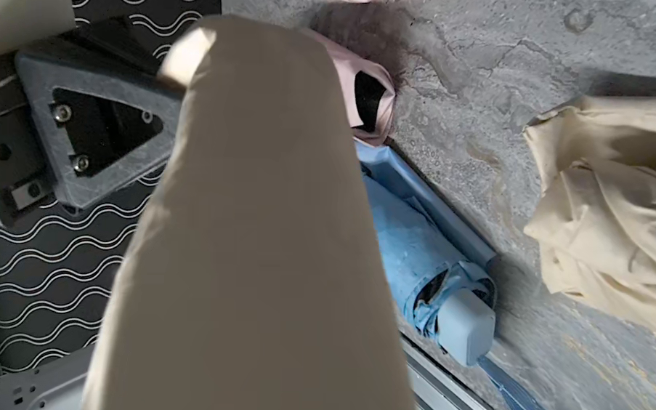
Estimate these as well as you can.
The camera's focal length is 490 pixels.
In the depth comparison of point <384, 212> and point <556, 206>, the closer one is point <556, 206>.
In the depth comparison of point <576, 218> and point <459, 110>, the closer one is point <576, 218>.
In the depth comparison of point <477, 59> and point <654, 368>, the closer one is point <654, 368>.
In this image, the depth of point <495, 139> is roughly three hundred thirty-nine millimetres.
Going straight from point <576, 218> to point <384, 212> covers one hundred fifty-four millimetres.
The actual distance between point <477, 59> and point <459, 110> is close to thirty-four millimetres.
Between point <495, 139> and point <654, 368>, the distance is one hundred forty-three millimetres.
